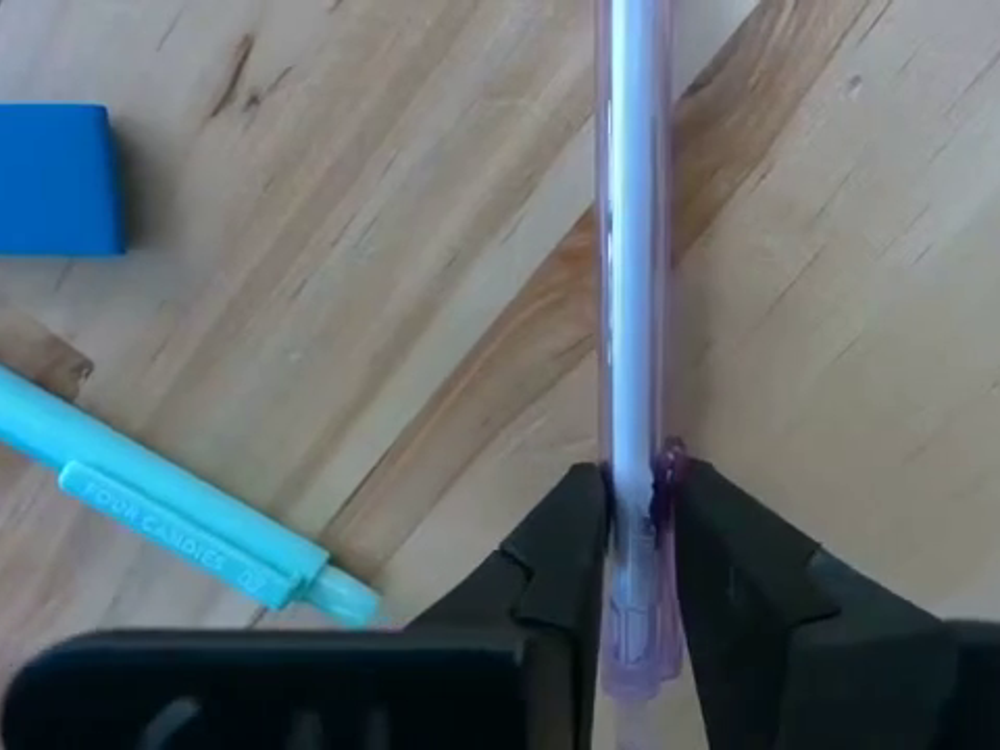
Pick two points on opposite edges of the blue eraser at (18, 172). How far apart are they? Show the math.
Physical span: about 2.0 cm
Endpoints: (18, 103), (18, 253)
Span in the image = 253 - 103 = 150 px
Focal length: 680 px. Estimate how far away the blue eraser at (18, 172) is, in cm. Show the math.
Distance from the camera = focal length * physical span / span in the image = 680 * 2.0 / 150 = 9.1 cm
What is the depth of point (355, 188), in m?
0.09
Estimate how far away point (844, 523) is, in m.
0.10
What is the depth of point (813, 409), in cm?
10.0
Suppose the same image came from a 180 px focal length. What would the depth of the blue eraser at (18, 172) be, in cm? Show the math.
Distance from the camera = focal length * physical span / span in the image = 180 * 2.0 / 150 = 2.4 cm
